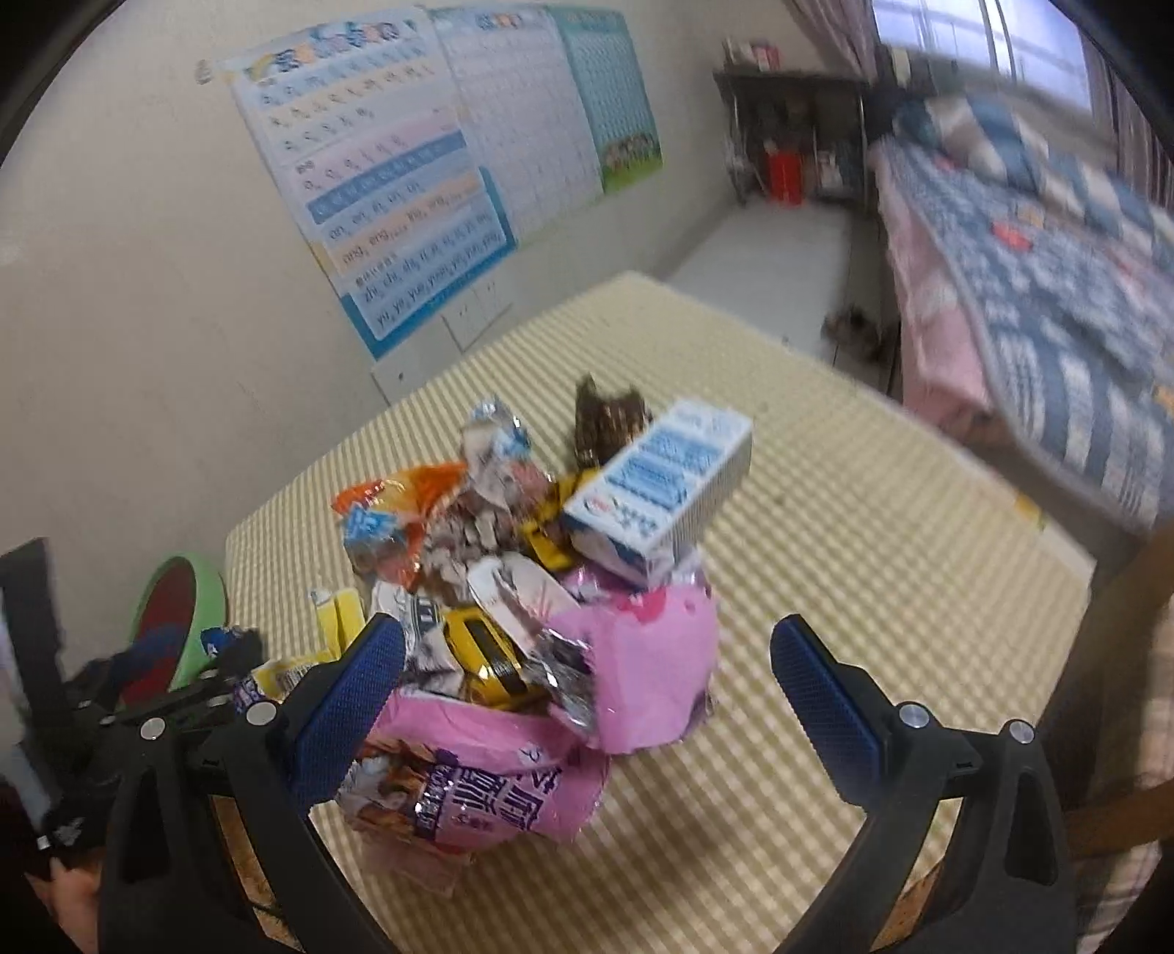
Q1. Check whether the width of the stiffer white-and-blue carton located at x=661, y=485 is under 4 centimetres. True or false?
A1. False

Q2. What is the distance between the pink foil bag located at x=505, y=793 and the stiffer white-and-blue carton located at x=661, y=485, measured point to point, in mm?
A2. 160

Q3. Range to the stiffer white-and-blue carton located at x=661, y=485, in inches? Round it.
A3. 9

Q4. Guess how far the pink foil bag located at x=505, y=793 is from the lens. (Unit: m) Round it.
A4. 0.15

